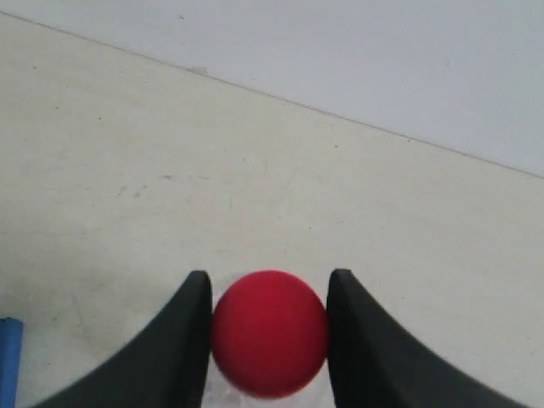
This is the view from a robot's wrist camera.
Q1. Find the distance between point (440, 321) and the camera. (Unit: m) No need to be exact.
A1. 0.35 meters

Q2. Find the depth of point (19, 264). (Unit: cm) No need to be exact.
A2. 34 centimeters

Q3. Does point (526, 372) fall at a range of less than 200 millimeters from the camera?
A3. no

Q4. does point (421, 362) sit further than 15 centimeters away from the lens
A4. no

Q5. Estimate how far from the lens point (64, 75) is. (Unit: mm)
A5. 417 millimeters

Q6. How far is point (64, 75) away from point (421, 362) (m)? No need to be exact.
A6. 0.44 meters

